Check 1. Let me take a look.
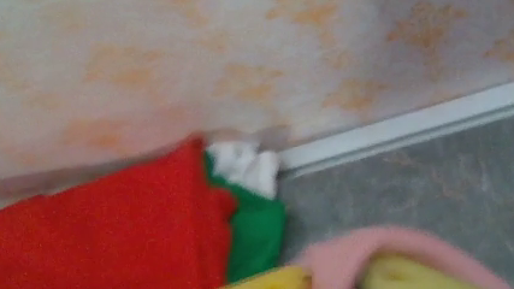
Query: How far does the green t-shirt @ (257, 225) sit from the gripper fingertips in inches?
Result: Close to 12.1 inches.
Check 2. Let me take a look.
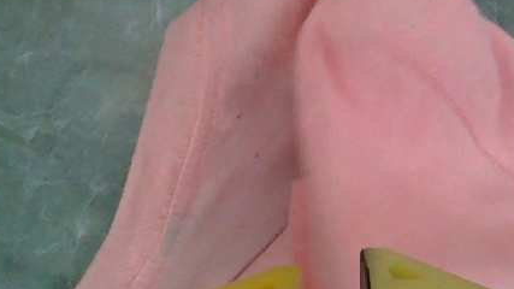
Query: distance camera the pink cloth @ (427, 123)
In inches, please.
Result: About 6.6 inches from the camera.
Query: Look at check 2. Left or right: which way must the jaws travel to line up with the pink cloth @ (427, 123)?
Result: Right, no doubt.
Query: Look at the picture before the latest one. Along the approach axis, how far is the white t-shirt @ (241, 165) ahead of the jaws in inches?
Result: 11.2 inches from the fingertips.
